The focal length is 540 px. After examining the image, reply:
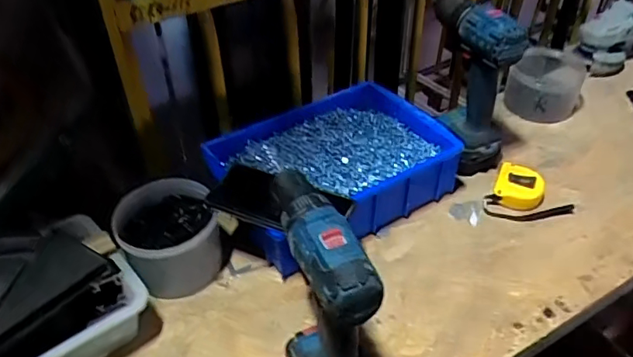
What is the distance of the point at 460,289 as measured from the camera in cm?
63.7

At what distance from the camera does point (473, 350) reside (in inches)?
22.69

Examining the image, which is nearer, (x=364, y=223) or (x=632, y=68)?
(x=364, y=223)

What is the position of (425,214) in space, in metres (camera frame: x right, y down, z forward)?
(0.145, 0.048, 0.720)

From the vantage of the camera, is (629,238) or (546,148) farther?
(546,148)

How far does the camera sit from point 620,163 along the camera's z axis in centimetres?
79.2

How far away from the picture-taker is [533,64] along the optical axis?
0.901m

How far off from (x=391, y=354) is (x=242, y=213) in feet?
0.724

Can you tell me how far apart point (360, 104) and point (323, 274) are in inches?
18.15

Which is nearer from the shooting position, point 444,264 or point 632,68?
point 444,264

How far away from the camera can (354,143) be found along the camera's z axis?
0.763 metres

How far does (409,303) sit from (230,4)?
20.06 inches

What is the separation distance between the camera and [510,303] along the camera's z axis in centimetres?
61.8

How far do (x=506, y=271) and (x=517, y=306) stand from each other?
0.170ft

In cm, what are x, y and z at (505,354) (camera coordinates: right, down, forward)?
(20.1, 18.7, 57.5)

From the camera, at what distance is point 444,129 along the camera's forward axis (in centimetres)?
74.1

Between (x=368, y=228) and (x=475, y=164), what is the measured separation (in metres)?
0.203

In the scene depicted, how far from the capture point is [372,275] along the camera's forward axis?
390mm

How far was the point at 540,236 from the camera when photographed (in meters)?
0.689

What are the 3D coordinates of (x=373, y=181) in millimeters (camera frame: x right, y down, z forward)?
(72, 4, 680)

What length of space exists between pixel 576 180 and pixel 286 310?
451 millimetres

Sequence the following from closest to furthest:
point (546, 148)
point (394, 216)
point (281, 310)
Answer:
point (281, 310) → point (394, 216) → point (546, 148)

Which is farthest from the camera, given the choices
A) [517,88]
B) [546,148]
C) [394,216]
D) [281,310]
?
[517,88]
